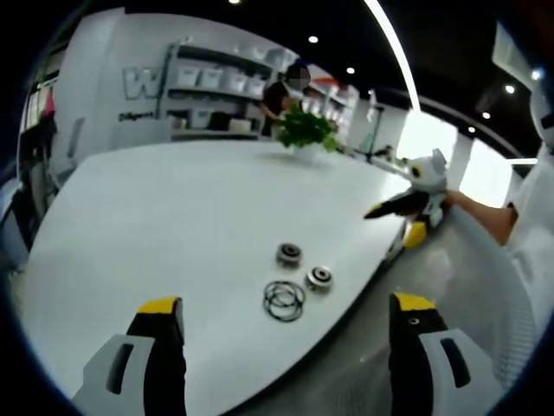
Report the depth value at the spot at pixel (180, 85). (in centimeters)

It's 142.3 cm away.

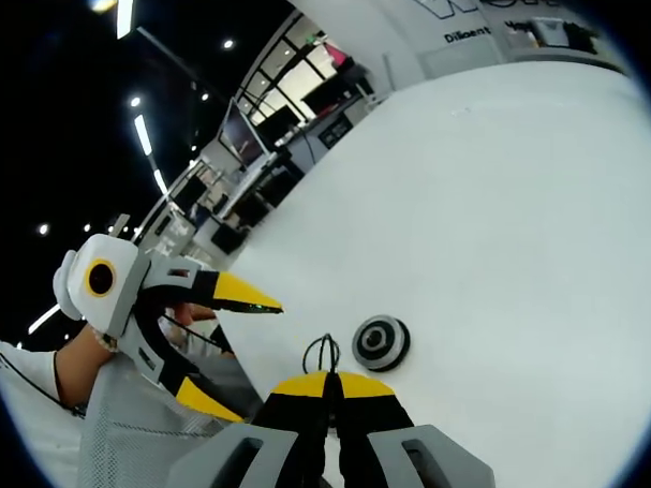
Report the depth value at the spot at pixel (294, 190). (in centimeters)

It's 65.4 cm away.

